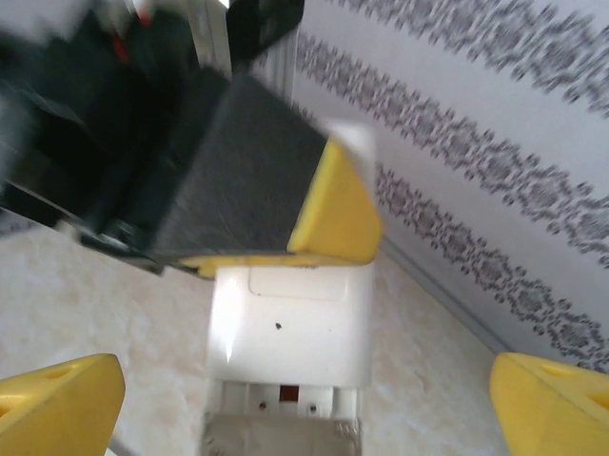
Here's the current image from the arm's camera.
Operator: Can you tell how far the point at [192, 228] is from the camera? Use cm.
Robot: Close to 10 centimeters.
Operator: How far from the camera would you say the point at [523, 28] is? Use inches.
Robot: Around 15 inches.
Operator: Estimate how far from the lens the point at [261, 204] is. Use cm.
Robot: I'd say 10 centimeters.
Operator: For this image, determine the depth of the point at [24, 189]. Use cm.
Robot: 8 centimeters.
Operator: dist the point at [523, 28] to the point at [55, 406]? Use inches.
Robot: ~19 inches
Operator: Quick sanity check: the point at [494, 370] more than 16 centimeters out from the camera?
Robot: No.
